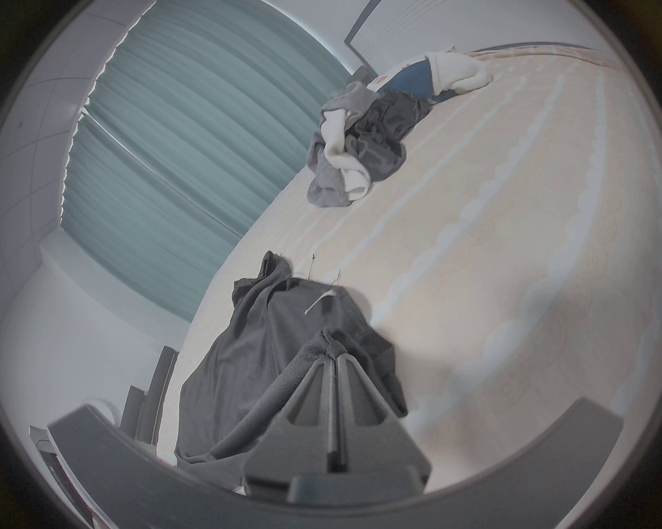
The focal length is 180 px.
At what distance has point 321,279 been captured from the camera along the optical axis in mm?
211

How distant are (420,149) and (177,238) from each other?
203.9 cm

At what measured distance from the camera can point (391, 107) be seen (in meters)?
0.256

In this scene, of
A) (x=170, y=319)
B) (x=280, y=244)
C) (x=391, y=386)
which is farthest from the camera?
(x=170, y=319)

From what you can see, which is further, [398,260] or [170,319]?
[170,319]

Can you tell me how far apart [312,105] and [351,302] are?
1634 mm

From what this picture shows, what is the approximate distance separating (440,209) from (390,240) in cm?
5.5

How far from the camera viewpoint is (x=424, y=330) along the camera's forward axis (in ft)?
0.329

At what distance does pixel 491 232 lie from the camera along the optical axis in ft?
0.317

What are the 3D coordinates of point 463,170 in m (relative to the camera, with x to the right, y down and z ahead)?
(0.133, -0.094, 0.140)

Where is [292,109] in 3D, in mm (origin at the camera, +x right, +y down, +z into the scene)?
(-292, -1219, 1112)

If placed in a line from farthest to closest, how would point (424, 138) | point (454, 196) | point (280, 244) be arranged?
1. point (280, 244)
2. point (424, 138)
3. point (454, 196)

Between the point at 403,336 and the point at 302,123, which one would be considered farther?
the point at 302,123

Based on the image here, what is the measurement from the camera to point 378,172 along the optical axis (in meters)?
0.237

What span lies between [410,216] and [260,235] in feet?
2.111

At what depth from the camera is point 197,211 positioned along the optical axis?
1.359 meters

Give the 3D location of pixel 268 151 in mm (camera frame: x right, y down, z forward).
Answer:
(-499, -914, 1254)

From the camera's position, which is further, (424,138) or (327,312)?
(424,138)

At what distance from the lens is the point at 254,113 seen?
3.485ft

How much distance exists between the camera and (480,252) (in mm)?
97

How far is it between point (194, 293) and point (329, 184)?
2.279 m

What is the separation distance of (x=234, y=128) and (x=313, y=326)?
163.2cm

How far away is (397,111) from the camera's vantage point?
26.0cm
